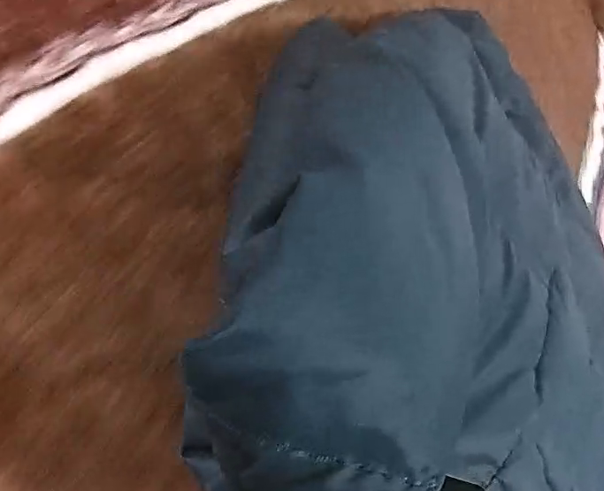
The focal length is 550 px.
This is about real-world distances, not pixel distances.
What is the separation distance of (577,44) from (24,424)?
791 mm

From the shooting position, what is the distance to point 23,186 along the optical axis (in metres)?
0.141

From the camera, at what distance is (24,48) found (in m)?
0.147

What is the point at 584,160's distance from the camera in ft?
1.764

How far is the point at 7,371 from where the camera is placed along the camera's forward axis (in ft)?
0.409

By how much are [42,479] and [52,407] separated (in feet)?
0.065

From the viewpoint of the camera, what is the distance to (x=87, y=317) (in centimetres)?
14.5

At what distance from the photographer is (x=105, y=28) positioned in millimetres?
168

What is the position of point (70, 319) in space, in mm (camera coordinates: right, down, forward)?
(-66, 19, 142)

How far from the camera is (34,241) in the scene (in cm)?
14.0

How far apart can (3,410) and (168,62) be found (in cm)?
12.7

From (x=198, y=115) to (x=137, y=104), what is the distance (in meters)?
0.025

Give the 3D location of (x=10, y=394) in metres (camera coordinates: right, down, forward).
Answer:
(-0.078, 0.036, 0.123)

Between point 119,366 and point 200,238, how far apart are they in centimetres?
5.2

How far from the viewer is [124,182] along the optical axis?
0.163m

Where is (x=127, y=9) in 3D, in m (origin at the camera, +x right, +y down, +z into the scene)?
(-0.064, -0.085, 0.175)

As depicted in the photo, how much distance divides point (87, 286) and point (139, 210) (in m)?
0.030

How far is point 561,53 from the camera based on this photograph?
57.7 centimetres
